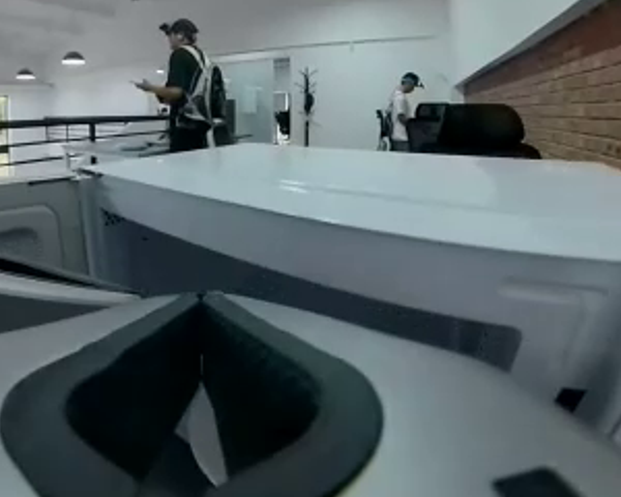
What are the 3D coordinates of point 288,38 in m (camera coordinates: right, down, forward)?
(-0.162, -3.199, 4.181)

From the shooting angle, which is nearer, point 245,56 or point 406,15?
point 406,15

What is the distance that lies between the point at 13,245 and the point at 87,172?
0.09 metres

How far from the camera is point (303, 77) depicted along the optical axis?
4377 mm

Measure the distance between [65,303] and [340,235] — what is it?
10.6cm

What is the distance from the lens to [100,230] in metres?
0.23

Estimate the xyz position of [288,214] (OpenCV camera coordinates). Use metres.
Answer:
(-0.009, -0.015, 0.143)

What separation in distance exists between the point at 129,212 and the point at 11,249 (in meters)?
0.10

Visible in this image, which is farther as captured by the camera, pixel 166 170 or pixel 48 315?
pixel 166 170

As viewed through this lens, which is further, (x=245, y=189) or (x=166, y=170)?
(x=166, y=170)

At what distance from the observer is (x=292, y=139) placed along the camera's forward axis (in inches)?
188.83

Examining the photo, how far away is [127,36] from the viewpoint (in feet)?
12.01

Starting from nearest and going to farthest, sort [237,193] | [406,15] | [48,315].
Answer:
1. [48,315]
2. [237,193]
3. [406,15]

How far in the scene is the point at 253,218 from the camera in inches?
5.99

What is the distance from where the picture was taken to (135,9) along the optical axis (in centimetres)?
358.6

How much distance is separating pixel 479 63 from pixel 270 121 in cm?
317.8

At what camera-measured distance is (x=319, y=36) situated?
4.10 metres

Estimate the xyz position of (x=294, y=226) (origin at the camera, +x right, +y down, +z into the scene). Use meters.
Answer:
(-0.007, -0.010, 0.145)

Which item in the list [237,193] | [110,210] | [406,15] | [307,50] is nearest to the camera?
[237,193]

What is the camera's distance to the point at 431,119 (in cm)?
291.4

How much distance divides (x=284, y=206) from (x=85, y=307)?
0.316 ft

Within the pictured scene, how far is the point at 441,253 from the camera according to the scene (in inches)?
4.90

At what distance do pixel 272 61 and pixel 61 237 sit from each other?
5.05 m
